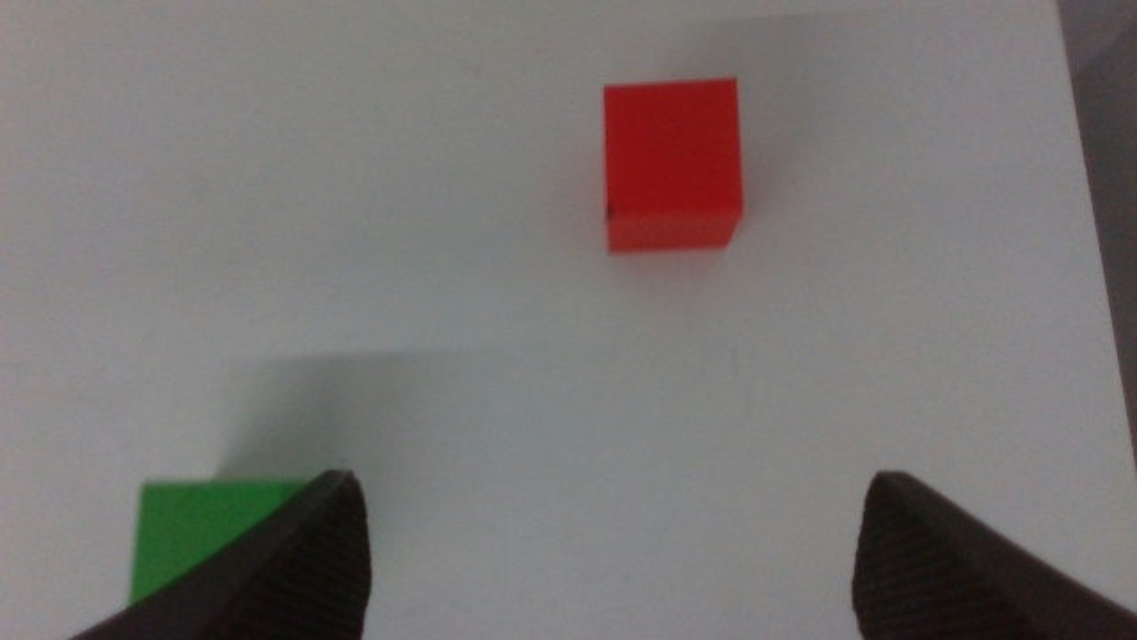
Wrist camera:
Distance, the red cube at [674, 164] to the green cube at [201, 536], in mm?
Roughly 207 millimeters

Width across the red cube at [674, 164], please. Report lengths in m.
Roughly 0.05 meters

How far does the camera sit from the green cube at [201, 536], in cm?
Roughly 27 centimeters

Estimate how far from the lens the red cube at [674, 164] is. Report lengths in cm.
Roughly 29 centimeters

